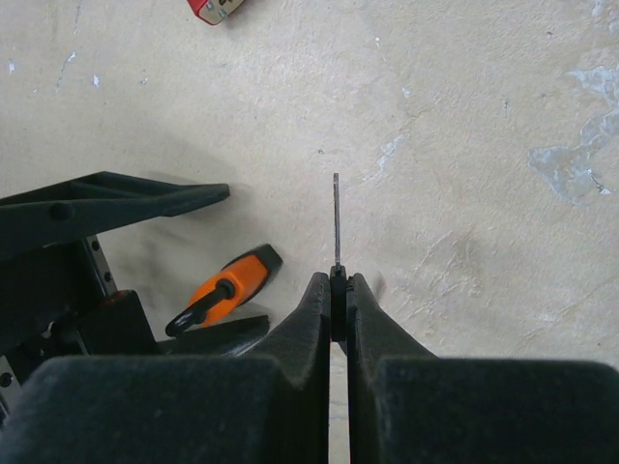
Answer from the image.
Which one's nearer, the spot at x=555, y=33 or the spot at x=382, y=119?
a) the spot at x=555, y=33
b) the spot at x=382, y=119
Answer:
a
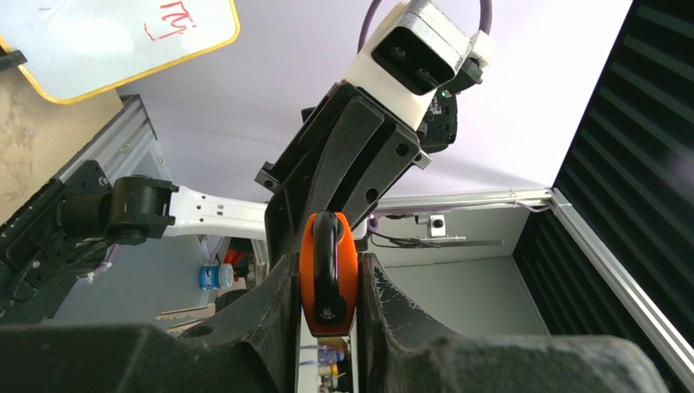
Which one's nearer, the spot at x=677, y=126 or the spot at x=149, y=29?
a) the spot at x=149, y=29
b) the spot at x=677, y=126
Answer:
a
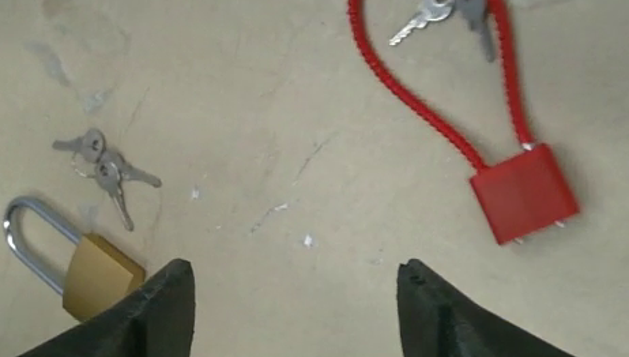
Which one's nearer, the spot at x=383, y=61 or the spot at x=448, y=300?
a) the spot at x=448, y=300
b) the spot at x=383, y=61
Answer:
a
